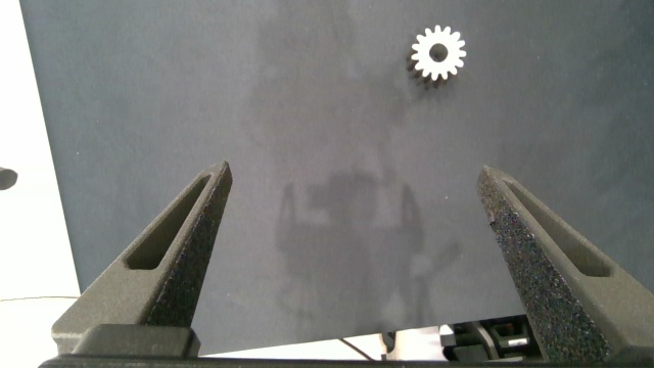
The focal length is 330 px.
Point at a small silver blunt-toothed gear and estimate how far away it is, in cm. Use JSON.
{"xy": [434, 60], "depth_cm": 28.1}
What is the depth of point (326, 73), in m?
0.29
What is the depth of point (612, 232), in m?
0.29
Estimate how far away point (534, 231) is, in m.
0.09
